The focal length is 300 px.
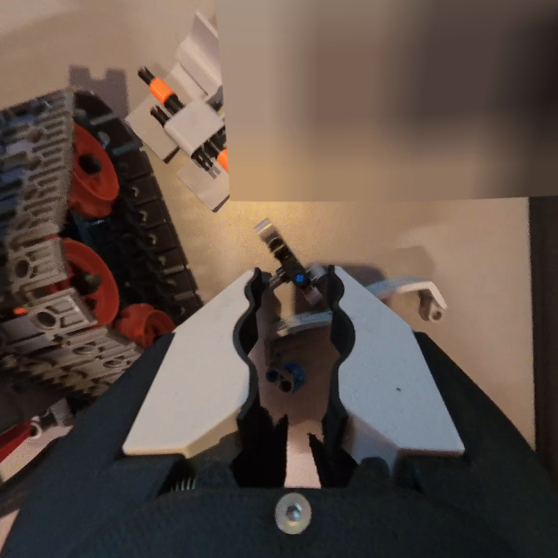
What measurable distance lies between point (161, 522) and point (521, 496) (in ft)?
0.20

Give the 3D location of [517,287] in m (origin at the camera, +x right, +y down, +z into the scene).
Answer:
(0.123, 0.005, 0.150)

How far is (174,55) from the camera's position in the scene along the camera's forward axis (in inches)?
5.93

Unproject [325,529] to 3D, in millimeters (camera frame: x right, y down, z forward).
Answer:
(7, 39, 44)

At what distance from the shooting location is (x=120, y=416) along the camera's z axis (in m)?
0.07

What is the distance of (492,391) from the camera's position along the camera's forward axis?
156 mm

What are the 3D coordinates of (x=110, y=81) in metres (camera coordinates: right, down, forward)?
(-0.077, -0.090, 0.153)

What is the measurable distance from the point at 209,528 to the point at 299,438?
0.14 m

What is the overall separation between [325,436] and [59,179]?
0.16 metres

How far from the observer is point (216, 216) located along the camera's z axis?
15.7 cm

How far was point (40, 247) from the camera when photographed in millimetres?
83

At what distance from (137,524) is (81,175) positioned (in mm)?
128

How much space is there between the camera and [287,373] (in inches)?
5.44

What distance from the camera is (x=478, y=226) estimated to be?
0.15m

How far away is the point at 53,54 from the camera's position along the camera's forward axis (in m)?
0.15

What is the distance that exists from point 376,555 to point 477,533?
0.054 feet

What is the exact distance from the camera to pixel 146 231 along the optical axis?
15.6cm

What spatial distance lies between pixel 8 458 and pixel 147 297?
0.13 meters
